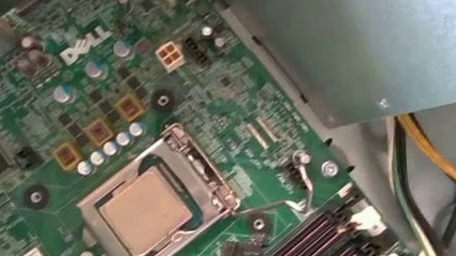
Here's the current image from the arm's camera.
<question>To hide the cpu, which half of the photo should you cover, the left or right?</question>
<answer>left</answer>
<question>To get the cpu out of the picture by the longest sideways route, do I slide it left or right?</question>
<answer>right</answer>
